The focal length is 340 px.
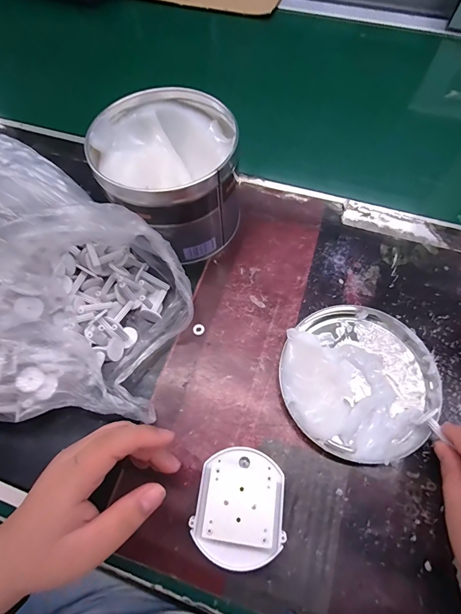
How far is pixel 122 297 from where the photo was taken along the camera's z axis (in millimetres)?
317

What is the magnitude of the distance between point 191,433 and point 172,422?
0.060 ft

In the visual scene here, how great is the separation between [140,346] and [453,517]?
0.258 m

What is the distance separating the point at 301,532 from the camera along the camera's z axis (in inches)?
9.54

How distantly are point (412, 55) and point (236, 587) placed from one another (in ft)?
2.561

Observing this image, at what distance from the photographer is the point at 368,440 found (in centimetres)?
26.3

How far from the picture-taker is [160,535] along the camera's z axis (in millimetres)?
242

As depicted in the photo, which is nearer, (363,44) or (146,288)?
(146,288)

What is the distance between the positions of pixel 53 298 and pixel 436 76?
2.386 feet

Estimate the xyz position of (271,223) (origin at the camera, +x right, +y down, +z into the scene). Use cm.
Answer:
(4.5, -9.1, 36.5)

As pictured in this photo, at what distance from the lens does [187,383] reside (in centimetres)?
29.3

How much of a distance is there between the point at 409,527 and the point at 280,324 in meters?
0.180

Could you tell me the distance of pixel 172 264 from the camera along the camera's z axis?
0.282 m

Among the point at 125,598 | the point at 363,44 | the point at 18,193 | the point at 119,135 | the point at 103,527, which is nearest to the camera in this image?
the point at 103,527

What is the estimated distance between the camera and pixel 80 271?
0.301 metres

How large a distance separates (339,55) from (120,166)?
0.508 m

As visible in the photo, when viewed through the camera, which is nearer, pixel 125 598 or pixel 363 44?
pixel 125 598

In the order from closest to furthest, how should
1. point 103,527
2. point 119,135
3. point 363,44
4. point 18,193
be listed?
point 103,527, point 18,193, point 119,135, point 363,44

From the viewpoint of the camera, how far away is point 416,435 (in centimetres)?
26.5

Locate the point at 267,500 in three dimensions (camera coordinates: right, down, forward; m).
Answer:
(0.024, 0.124, 0.215)

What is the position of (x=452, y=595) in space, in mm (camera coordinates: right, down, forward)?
(149, 193, 224)

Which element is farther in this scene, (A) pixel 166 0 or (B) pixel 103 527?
(A) pixel 166 0

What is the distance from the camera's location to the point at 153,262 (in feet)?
1.026
